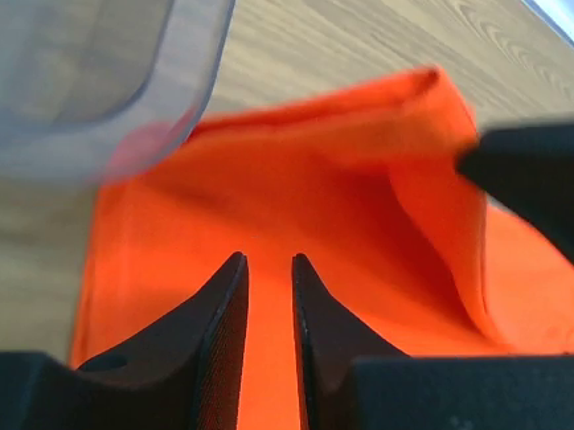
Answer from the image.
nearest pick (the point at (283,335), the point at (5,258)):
the point at (5,258)
